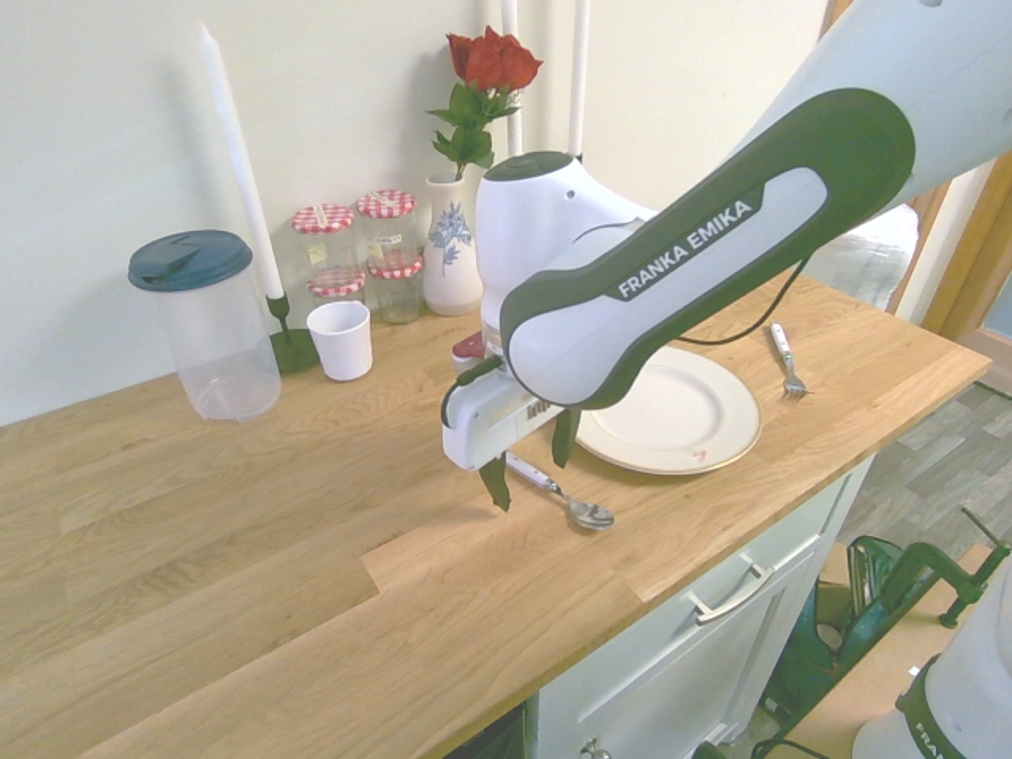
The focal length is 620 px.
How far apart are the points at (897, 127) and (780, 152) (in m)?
0.05
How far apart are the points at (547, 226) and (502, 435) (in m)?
0.20
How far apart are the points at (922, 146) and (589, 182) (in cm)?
21.9
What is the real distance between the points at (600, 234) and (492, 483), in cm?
29.1
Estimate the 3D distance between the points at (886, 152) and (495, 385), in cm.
33.6
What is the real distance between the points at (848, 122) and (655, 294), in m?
0.12
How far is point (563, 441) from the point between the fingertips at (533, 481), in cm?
5.4
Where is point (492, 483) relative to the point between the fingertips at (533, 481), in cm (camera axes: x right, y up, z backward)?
-4.4, 0.6, 4.8
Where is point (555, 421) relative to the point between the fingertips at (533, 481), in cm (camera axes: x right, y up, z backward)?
2.3, 6.6, 1.2
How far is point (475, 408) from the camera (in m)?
0.52
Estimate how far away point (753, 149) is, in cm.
29.5
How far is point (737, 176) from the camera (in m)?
0.30
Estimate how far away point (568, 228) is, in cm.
45.7
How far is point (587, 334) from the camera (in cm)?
36.8
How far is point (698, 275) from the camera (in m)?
0.33
